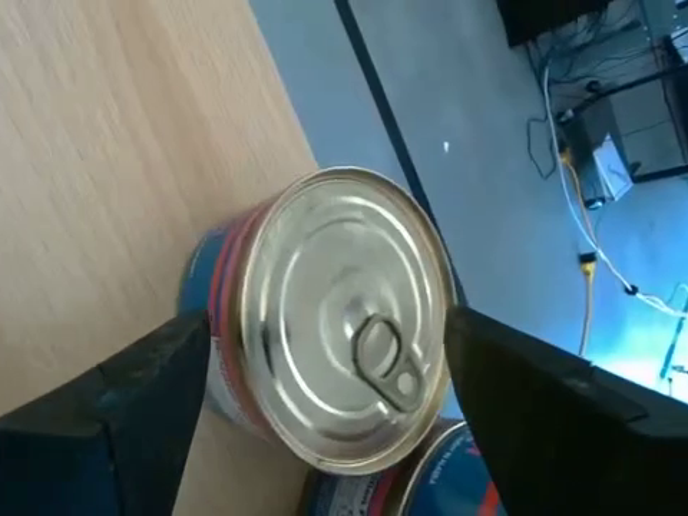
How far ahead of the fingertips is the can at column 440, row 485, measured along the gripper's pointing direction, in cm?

0.6 centimetres.

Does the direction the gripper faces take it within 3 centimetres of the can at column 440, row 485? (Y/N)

N.

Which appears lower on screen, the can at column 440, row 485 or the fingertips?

The can at column 440, row 485.

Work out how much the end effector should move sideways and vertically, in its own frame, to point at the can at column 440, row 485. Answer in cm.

Right by 3.6 centimetres and down by 5.2 centimetres.

